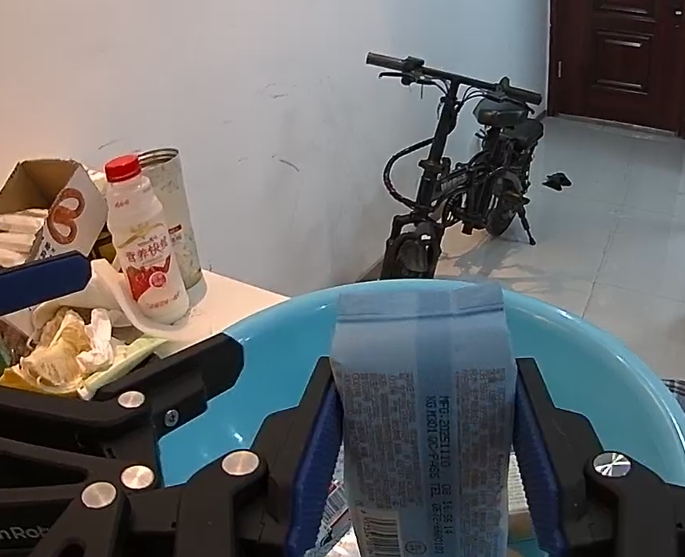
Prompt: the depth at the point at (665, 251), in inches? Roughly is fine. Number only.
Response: 71

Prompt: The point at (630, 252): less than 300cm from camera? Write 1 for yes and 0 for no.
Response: 1

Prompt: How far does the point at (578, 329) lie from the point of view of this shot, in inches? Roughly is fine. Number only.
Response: 11

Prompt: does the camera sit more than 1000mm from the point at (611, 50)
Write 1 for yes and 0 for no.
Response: 1

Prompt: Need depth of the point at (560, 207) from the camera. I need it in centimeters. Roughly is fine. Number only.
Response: 225

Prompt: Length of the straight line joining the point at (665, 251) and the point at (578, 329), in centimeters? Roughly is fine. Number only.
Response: 197

